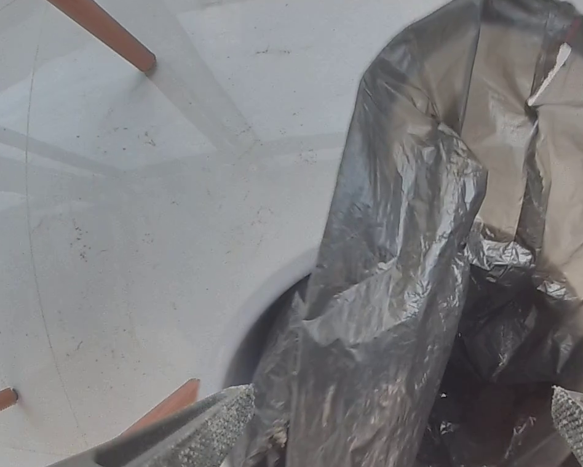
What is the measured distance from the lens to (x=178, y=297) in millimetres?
386

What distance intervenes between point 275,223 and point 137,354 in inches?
9.62

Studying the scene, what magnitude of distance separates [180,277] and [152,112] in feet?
0.667

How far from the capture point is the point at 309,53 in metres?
0.367

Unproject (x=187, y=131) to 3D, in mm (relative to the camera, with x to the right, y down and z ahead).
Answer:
(-128, -120, 387)

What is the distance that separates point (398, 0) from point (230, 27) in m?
0.220

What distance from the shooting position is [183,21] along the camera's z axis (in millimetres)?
390

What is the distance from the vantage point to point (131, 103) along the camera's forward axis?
39.9 centimetres

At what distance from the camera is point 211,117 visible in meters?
0.383

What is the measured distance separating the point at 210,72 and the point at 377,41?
0.692ft

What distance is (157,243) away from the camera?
391 mm

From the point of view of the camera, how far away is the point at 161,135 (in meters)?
0.391

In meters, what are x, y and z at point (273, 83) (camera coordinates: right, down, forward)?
(-0.028, -0.178, 0.373)

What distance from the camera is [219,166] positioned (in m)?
0.381

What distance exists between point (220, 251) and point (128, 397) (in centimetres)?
24.1

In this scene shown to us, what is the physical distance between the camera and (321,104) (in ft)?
1.197

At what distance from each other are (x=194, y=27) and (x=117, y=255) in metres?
0.300

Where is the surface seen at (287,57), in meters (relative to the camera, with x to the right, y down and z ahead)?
(-0.014, -0.213, 0.371)
